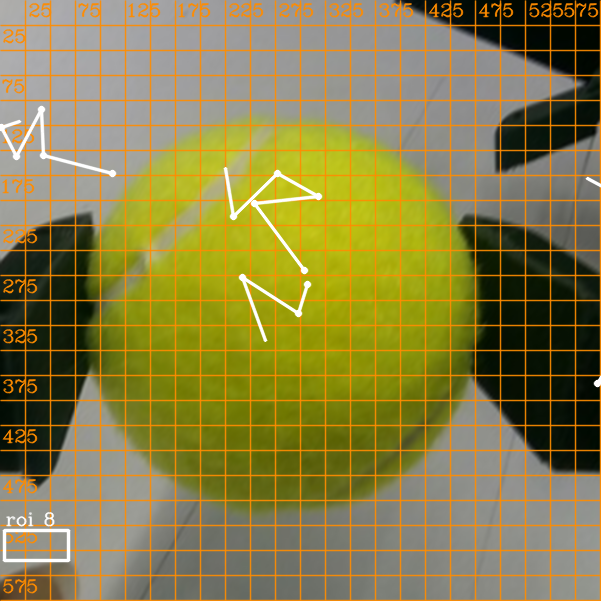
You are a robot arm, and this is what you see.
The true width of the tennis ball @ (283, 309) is 7 cm.
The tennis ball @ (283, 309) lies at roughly 8 cm from the camera.
